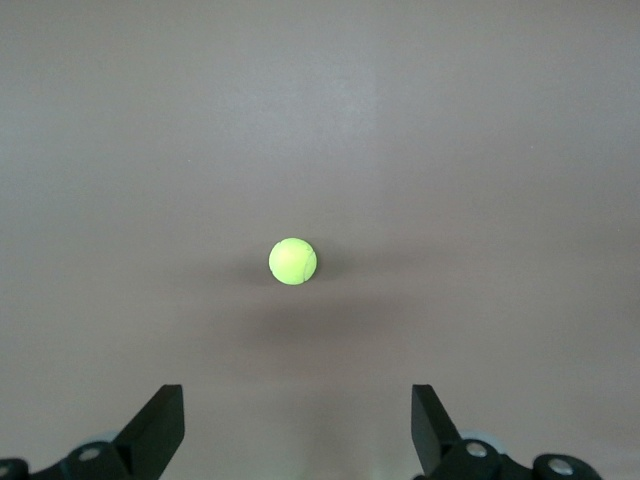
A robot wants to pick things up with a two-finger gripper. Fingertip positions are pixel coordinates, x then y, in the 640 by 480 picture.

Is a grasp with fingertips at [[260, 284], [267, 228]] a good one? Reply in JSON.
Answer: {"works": false, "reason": "slips"}

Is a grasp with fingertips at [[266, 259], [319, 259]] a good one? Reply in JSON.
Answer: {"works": true}

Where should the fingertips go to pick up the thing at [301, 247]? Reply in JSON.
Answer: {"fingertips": [[264, 250], [322, 267]]}

